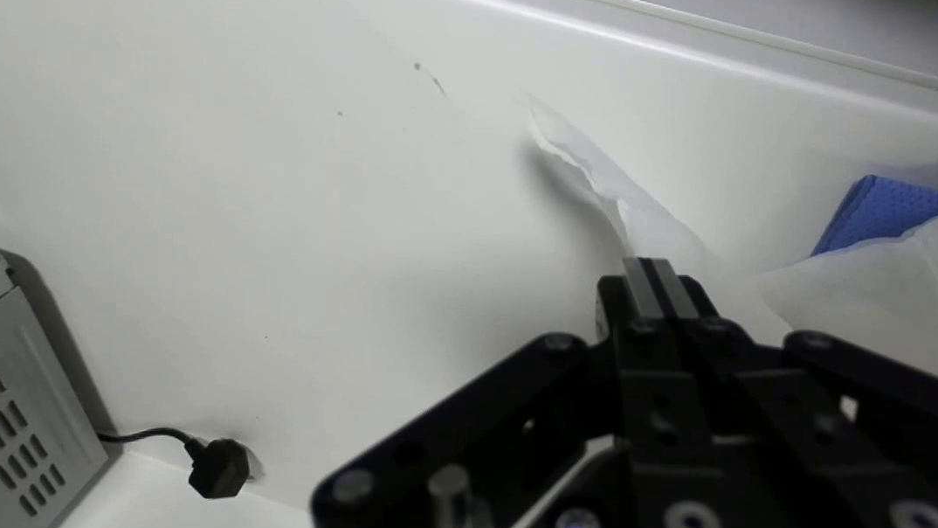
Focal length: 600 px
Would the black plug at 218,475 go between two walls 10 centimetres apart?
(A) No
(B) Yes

(B) Yes

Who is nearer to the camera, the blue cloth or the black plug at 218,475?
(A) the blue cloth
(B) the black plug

(A) the blue cloth

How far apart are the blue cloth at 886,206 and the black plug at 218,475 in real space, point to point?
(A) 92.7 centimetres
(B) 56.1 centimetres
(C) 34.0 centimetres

(B) 56.1 centimetres

